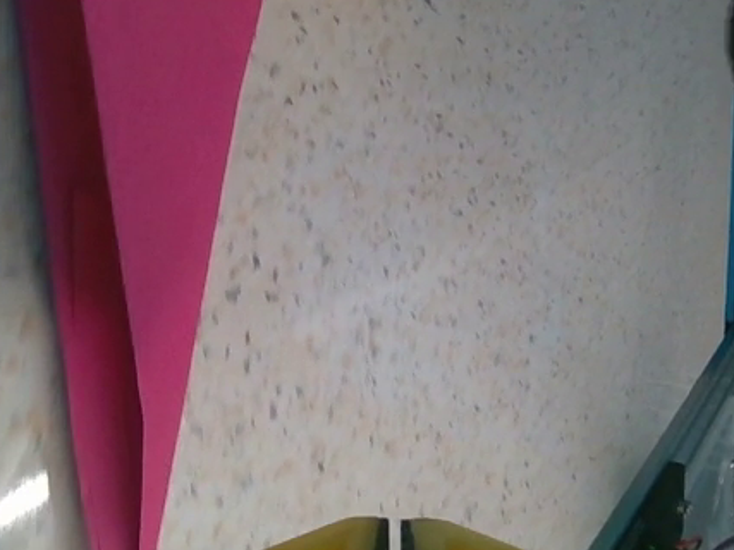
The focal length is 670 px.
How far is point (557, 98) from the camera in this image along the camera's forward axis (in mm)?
278

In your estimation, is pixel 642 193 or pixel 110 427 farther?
pixel 642 193

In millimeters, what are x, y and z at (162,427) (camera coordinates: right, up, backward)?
(-44, -33, -145)

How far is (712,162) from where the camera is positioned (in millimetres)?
474

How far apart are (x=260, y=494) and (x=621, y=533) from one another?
1.053 feet

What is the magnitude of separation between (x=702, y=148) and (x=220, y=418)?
16.00 inches

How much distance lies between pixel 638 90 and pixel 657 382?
192 millimetres

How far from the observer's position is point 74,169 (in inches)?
4.91

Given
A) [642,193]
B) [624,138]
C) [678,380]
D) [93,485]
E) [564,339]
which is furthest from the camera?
[678,380]

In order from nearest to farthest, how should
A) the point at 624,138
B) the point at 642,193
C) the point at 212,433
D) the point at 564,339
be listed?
1. the point at 212,433
2. the point at 564,339
3. the point at 624,138
4. the point at 642,193

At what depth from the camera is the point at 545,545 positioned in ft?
1.048

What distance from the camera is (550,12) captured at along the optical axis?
0.872ft

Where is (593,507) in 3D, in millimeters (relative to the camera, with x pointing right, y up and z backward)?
(127, -130, -365)

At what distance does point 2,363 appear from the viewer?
122 mm

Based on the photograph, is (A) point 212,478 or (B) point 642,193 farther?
(B) point 642,193

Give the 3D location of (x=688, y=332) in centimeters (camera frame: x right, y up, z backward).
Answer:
(23.3, -4.2, -47.4)

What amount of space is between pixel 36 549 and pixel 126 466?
0.072 ft

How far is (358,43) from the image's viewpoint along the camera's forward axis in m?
0.184

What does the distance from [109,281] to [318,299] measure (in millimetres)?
63

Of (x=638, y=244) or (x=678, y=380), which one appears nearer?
(x=638, y=244)

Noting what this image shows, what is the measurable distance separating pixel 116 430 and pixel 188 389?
0.020 m

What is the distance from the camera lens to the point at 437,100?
21.4cm

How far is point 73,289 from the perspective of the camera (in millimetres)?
127
